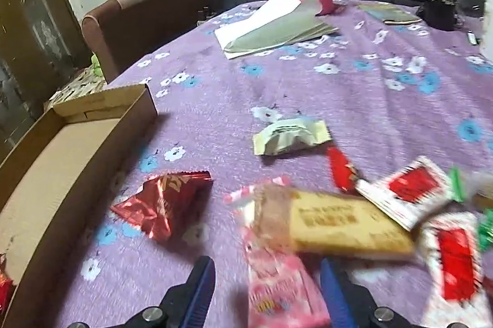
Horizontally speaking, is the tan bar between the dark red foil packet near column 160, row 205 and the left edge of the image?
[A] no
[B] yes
A
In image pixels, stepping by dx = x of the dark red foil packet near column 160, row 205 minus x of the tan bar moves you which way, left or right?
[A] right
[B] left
B
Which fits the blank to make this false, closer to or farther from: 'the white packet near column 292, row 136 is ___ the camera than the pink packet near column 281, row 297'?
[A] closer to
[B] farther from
A
